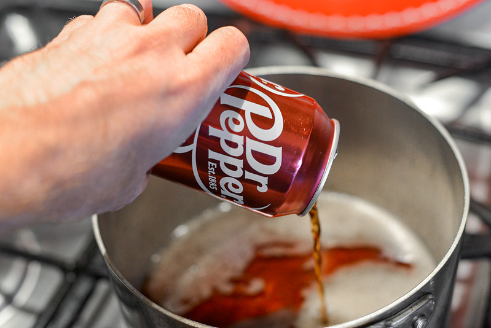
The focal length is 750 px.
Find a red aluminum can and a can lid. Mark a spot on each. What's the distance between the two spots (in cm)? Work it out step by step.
Red aluminum can: at (258, 149), depth ≈ 39.5 cm
Can lid: at (327, 167), depth ≈ 41.4 cm
Offset in the image plane ≈ 4.0 cm
Depth offset = 41.4 - 39.5 = 1.9 cm
Straight-line distance = √(offset in the image plane² + depth offset²) = √(4.0² + 1.9²) = 4.4 cm
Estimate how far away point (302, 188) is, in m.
0.412
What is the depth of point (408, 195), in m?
0.541
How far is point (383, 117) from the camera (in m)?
0.516
